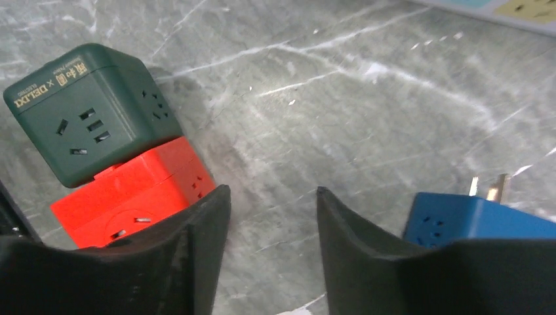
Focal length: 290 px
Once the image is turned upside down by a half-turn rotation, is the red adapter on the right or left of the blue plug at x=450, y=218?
Right
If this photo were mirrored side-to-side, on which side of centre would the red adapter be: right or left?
Right
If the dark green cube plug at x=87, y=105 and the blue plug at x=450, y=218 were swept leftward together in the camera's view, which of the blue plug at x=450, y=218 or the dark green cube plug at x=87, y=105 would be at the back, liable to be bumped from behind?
The blue plug
